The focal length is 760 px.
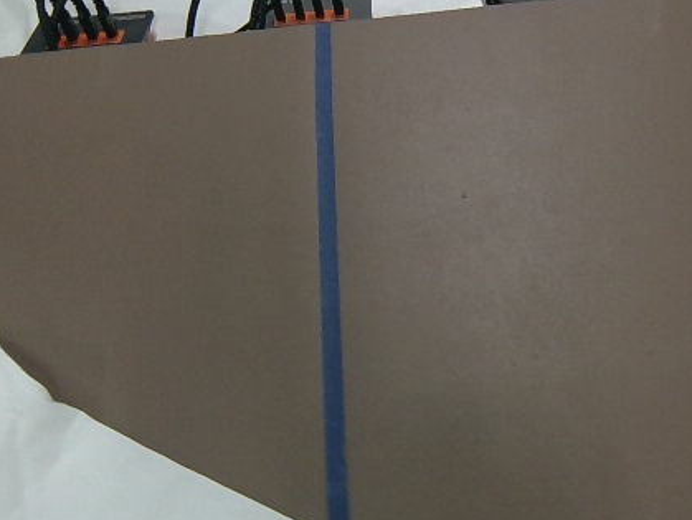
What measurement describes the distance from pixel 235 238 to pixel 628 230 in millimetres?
211

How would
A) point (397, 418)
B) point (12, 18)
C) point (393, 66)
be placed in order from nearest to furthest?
point (397, 418), point (393, 66), point (12, 18)

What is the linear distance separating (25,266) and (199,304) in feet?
0.334

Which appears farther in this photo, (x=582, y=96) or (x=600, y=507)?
(x=582, y=96)

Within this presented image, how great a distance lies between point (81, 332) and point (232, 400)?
3.56 inches

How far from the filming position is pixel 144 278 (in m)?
0.419

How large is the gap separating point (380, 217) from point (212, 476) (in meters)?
0.157

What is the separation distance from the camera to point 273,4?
562 millimetres

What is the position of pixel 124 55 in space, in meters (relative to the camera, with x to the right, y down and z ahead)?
(-0.138, -0.129, 0.495)

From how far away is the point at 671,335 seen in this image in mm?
363

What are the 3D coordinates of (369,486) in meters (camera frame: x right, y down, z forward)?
(0.011, 0.104, 0.353)

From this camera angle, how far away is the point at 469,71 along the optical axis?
453 millimetres

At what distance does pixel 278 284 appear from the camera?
1.334ft

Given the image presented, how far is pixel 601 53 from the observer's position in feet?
1.460

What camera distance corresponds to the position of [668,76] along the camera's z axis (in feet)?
1.415

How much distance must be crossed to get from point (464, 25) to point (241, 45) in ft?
0.458

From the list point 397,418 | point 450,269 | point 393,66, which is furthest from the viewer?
point 393,66

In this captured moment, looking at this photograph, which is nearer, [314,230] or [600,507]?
[600,507]

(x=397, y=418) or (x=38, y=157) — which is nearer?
(x=397, y=418)

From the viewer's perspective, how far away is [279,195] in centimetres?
43.2

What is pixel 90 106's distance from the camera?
0.479 meters

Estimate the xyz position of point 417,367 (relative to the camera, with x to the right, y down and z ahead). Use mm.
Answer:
(35, 53, 375)

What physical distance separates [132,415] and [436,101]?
0.238 meters
